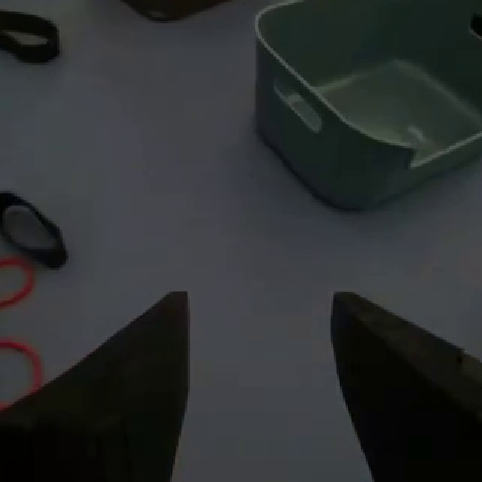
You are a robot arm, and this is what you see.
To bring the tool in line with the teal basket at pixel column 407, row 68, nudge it right.
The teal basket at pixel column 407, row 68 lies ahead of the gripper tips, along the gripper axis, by 35.8 cm.
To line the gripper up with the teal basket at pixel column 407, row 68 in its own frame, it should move 15.3 cm to the right and 3.6 cm up.
